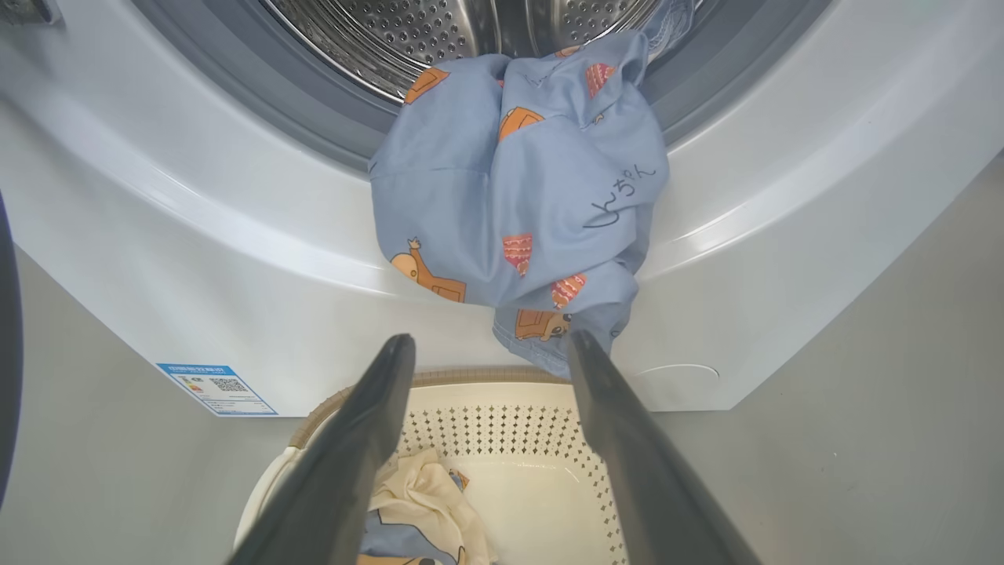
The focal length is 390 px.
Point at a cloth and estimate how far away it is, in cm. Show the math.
Pixel: (521, 167)
Endpoints: (378, 240), (659, 193)
Apparent span = sqrt((659 - 378)^2 + (240 - 193)^2) = 285 px
Actual span: about 13.8 cm
Distance = focal length * actual span / apparent span = 390 * 13.8 / 285 = 18.9 cm
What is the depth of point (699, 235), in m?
0.248
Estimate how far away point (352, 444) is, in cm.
7.0
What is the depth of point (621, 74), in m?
0.192
